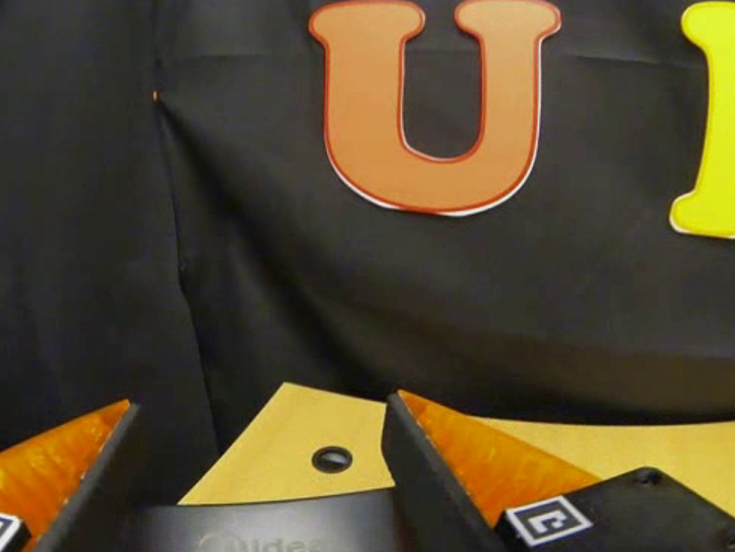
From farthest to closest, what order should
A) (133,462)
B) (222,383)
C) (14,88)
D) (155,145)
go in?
(222,383), (155,145), (14,88), (133,462)

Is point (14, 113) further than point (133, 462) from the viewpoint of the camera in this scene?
Yes

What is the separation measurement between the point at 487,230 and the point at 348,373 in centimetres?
32.8

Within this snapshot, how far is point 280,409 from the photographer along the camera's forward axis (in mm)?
680

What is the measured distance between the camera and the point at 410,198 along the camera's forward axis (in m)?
0.567

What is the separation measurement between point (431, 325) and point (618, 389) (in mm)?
284

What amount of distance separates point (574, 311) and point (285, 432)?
0.419 metres

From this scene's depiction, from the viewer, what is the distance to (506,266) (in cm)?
55.3

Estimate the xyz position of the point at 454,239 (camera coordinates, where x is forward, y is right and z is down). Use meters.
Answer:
(0.567, 0.104, -0.047)

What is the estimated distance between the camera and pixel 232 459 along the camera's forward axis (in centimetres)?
58.6

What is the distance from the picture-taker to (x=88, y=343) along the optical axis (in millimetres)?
695

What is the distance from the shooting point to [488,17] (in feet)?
1.466

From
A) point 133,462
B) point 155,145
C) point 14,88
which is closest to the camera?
point 133,462

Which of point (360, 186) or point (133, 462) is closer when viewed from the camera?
point (133, 462)

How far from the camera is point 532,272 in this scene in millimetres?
543

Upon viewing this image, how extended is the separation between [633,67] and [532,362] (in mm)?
410

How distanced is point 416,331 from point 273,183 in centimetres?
29.3

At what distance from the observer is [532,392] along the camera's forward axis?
2.046 ft

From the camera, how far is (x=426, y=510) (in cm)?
11.1

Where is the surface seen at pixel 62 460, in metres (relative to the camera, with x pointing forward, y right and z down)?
(0.099, -0.075, 0.059)

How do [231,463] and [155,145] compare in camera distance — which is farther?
[155,145]

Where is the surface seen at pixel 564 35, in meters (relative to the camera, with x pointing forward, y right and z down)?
(0.422, 0.226, -0.273)

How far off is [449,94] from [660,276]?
342 mm
